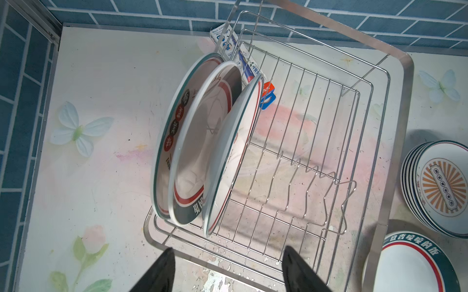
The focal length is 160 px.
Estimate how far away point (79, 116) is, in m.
0.33
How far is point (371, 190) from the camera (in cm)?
35.2
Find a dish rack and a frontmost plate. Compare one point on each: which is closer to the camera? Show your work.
Dish rack: at (303, 187), depth ≈ 34.0 cm
Frontmost plate: at (229, 148), depth ≈ 13.6 cm
Comparison: 13.6 < 34.0
Closer to the camera: frontmost plate
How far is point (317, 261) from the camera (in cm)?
32.0
